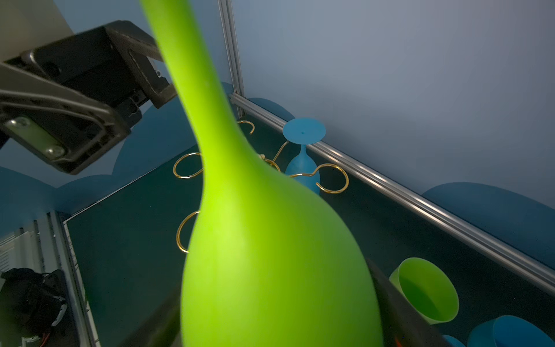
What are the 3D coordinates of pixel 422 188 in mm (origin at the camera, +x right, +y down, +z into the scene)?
(399, 76, 543)

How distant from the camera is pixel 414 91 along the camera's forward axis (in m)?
0.436

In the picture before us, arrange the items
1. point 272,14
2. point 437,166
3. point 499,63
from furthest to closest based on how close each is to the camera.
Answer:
point 272,14
point 437,166
point 499,63

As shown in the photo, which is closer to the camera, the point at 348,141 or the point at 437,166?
the point at 437,166

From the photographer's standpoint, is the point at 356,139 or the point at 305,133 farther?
the point at 356,139

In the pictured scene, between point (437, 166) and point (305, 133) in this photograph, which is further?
point (437, 166)

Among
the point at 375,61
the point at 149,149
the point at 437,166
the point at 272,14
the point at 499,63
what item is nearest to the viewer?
the point at 499,63

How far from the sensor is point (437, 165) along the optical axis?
488mm

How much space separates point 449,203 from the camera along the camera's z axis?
0.515 metres

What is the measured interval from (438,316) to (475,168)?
1.027ft

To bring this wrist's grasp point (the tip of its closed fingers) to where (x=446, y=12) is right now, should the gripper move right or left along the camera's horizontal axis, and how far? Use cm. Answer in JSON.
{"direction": "right", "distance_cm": 29.6}

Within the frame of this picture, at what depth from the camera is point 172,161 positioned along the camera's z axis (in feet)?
2.425

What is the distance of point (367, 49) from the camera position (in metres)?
0.458

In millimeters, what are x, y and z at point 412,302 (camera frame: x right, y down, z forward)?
(244, 247, 359)

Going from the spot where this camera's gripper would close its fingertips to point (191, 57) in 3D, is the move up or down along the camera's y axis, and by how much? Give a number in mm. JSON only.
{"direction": "up", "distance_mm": 76}

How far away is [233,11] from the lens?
0.686m

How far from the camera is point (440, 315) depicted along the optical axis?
0.992 ft

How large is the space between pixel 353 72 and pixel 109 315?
0.777 meters

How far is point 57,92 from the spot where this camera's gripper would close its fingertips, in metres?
0.159

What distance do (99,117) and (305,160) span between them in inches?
12.18

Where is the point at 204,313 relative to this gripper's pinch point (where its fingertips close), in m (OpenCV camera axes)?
(-0.021, -0.007, -0.036)

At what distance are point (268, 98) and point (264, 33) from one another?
8.52 inches

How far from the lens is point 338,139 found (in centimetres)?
65.8

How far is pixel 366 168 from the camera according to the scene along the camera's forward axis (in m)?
0.589

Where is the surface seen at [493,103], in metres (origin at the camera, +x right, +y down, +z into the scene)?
(0.399, -0.097, 0.363)

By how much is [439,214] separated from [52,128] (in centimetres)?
68.3

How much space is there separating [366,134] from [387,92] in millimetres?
130
